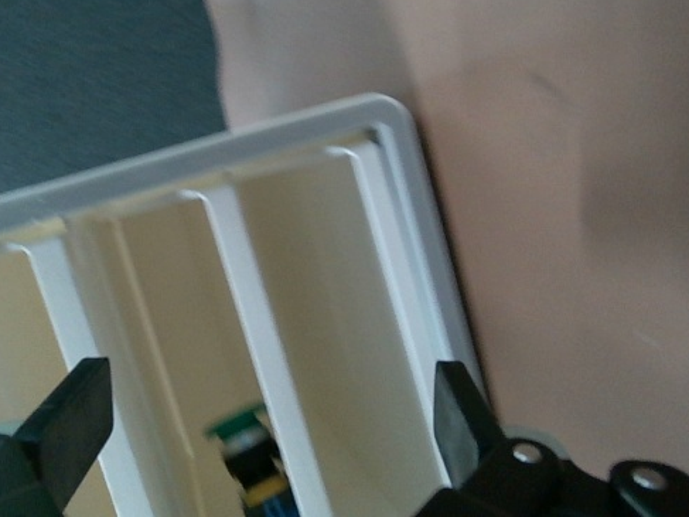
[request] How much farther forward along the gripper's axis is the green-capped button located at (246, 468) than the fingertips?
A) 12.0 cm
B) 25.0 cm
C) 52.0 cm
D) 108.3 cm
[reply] A
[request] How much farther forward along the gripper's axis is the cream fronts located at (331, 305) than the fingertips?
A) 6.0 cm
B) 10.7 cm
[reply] B
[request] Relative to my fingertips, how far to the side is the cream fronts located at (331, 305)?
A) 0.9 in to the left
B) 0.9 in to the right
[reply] B
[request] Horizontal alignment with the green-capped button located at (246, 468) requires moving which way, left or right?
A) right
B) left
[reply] B
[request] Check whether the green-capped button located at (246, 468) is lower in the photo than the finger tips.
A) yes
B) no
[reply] A
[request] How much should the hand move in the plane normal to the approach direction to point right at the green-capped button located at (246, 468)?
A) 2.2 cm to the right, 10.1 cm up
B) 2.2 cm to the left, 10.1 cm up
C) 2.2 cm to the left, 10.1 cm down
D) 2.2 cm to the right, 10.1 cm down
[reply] C
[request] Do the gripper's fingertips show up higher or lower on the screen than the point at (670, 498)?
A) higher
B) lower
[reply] A
